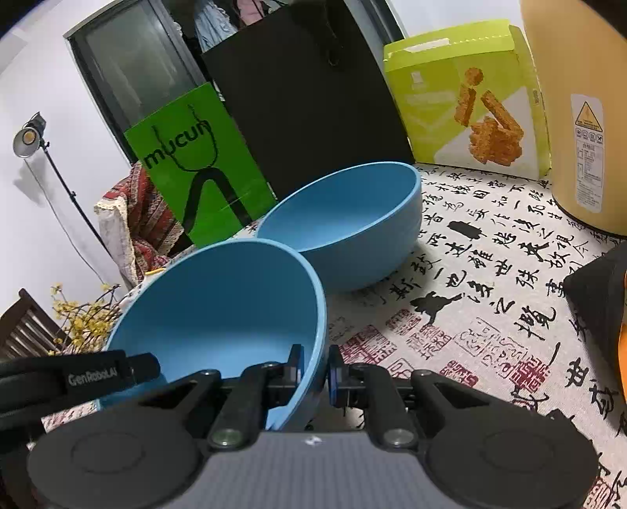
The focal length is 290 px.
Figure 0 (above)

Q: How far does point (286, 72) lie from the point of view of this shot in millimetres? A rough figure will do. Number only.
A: 368
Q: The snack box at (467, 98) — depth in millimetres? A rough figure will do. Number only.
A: 266
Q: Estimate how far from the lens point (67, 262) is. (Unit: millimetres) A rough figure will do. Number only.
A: 1291
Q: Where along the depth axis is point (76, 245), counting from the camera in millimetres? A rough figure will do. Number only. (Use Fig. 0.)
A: 1358
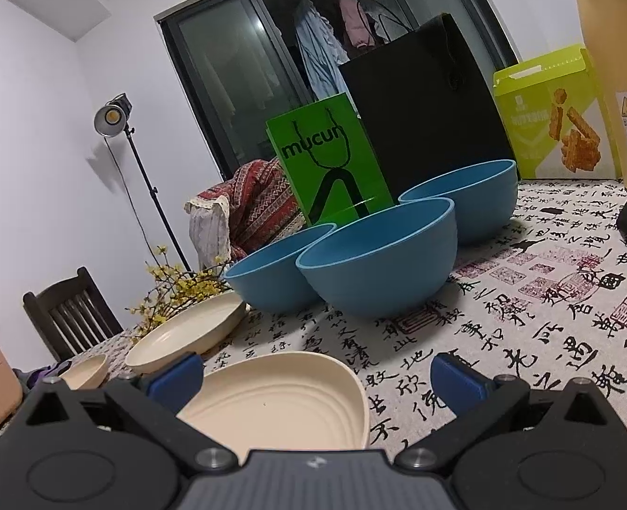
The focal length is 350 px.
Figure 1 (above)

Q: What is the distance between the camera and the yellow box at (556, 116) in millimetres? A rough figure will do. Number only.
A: 403
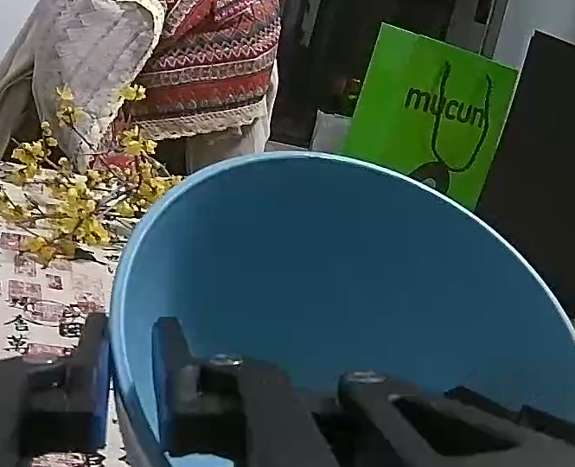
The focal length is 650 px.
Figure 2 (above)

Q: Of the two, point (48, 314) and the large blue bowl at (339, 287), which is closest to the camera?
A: large blue bowl at (339, 287)
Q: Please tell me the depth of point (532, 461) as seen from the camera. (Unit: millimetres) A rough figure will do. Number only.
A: 75
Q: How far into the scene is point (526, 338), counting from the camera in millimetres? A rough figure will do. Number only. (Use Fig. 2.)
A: 209
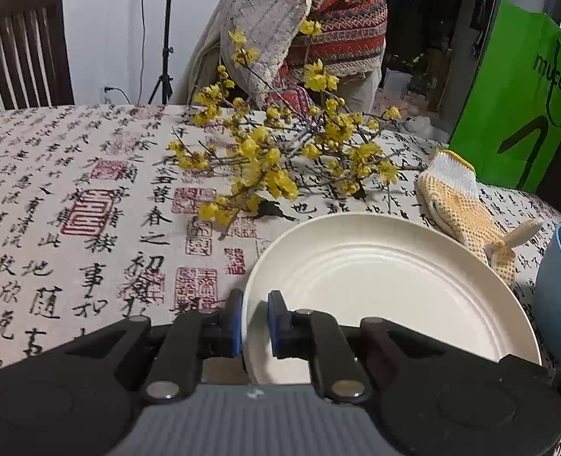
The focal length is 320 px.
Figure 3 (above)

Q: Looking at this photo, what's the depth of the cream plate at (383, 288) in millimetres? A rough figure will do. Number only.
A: 206
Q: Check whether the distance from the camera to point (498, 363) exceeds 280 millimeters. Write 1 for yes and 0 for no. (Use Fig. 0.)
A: 0
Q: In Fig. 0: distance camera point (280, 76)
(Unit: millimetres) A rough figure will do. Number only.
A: 375
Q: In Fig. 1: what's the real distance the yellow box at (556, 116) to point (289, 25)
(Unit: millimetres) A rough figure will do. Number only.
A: 2828
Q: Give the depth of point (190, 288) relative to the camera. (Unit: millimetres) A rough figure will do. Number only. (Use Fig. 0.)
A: 188
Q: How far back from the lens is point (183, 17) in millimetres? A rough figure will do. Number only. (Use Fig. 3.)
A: 1196
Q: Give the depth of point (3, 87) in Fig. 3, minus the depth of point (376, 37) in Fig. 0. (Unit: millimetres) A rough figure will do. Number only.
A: -1340
